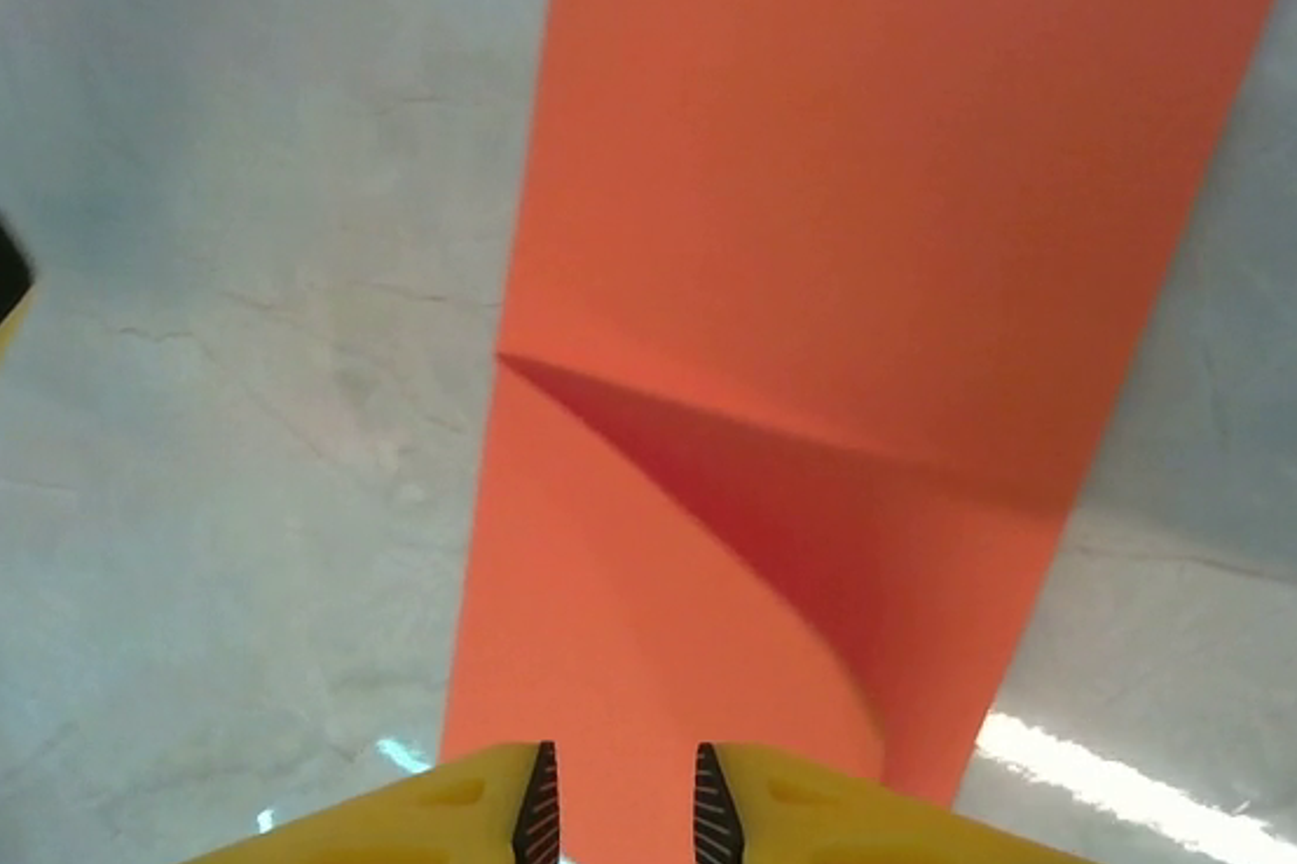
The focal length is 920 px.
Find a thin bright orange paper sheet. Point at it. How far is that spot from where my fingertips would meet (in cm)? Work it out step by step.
Where the fingertips would meet: pixel (626, 790), depth ≈ 9.3 cm
Thin bright orange paper sheet: pixel (874, 134), depth ≈ 12.4 cm
Ahead = object depth - fingertip depth = 12.4 - 9.3 = 3.1 cm
Right of the fingertips ≈ 3.4 cm
Down from the fingertips ≈ -7.7 cm
Total distance = √(ahead² + right² + down²) = √(3.1² + 3.4² + (-7.7)²) = 9.0 cm
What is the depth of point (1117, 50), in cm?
10.8
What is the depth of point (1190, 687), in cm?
11.8
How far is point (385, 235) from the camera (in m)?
0.172
